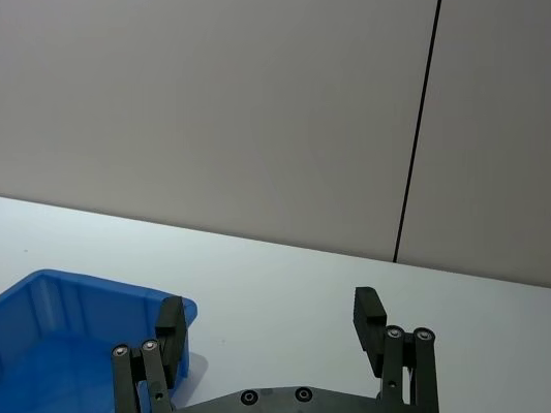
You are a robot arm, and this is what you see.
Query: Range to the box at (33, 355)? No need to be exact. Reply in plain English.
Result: It's 0.38 m away.
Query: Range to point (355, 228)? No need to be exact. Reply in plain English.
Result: It's 0.58 m away.
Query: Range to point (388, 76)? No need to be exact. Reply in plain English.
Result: It's 0.49 m away.
